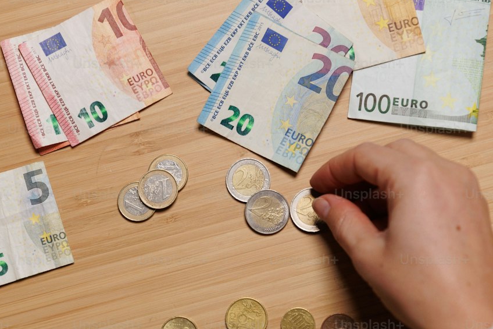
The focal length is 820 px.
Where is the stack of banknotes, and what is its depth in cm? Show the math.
Location: (82, 76)
Opposite edges: (20, 106), (145, 46)
Span in the image = √((145 - 20)² + (106 - 46)²) = 139 px
Real span ≈ 8.4 cm
Distance = focal length × real span / span in the image = 820 × 8.4 / 139 = 49.6 cm
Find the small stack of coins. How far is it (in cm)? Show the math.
Location: (153, 188)
Opposite edges: (122, 216), (183, 162)
Span in the image = √((183 - 122)² + (216 - 162)²) = 81 px
Real span ≈ 4.8 cm
Distance = focal length × real span / span in the image = 820 × 4.8 / 81 = 48.6 cm
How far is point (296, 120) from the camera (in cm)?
48.9
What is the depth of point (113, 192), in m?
0.493
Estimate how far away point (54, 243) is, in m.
0.490
